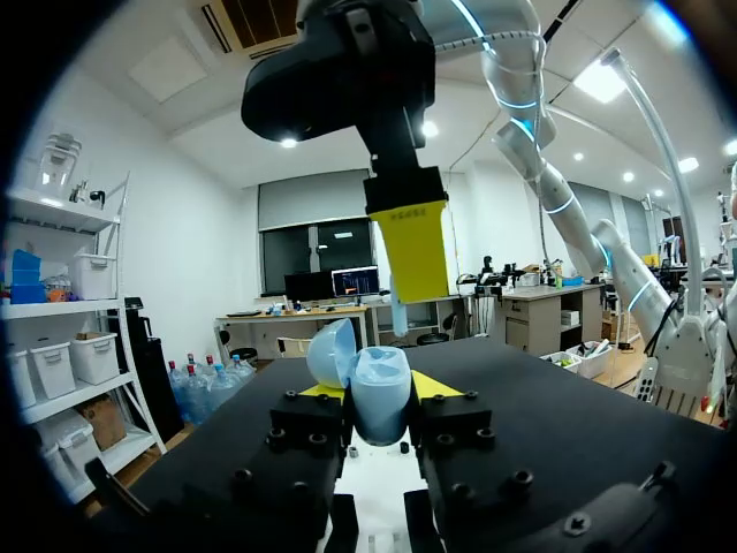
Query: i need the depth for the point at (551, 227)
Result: From the lens, the point at (551, 227) is about 290.2 cm away.
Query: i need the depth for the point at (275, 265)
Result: From the lens, the point at (275, 265) is about 304.8 cm away.
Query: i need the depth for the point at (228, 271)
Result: From the lens, the point at (228, 271) is about 256.0 cm away.
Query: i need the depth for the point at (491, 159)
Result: From the lens, the point at (491, 159) is about 270.2 cm away.
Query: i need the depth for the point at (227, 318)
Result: From the lens, the point at (227, 318) is about 214.5 cm away.
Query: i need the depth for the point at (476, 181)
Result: From the lens, the point at (476, 181) is about 285.2 cm away.
